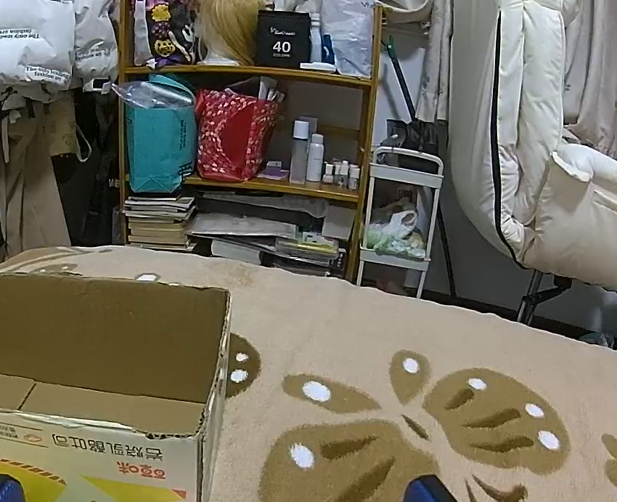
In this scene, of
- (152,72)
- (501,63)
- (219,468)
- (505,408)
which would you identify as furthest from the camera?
(152,72)

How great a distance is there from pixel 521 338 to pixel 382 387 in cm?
29.5

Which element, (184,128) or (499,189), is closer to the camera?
(499,189)

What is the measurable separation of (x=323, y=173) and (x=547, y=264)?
2.348 feet

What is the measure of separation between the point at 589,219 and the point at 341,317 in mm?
529

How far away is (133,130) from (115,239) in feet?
1.179

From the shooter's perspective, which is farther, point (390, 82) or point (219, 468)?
point (390, 82)

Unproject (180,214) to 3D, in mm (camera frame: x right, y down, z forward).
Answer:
(-361, -110, 1250)

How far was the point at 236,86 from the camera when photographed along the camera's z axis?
46.61 inches

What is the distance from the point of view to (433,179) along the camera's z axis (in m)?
1.161

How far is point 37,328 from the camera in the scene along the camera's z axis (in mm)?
313

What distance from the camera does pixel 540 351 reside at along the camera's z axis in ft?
1.828

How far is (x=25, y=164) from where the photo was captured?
1065 mm

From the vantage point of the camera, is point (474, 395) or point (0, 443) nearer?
point (0, 443)

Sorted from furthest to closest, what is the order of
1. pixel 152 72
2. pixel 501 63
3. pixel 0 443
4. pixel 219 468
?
pixel 152 72 > pixel 501 63 > pixel 219 468 > pixel 0 443

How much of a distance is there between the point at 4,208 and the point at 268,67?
831mm

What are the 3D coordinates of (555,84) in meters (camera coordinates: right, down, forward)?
(0.480, -0.337, 0.723)

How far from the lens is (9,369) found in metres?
0.327

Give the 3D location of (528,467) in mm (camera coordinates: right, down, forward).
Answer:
(209, 176, 336)

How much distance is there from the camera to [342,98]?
1.387 metres

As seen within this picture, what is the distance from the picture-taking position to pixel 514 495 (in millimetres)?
303

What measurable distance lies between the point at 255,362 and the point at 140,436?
247 mm

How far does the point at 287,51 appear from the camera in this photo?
113.8cm
